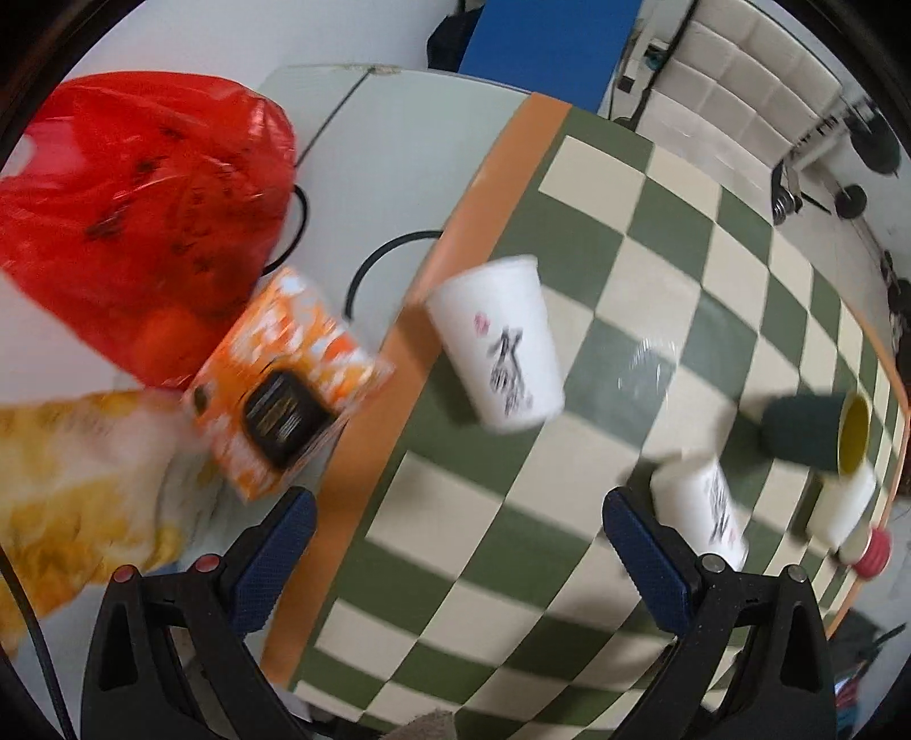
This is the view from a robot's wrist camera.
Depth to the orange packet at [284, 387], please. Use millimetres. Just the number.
198
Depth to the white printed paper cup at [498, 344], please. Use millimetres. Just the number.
183
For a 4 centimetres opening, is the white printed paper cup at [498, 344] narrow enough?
No.
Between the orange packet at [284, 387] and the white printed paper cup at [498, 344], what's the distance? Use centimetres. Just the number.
13
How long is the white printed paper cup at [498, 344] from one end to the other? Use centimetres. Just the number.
9
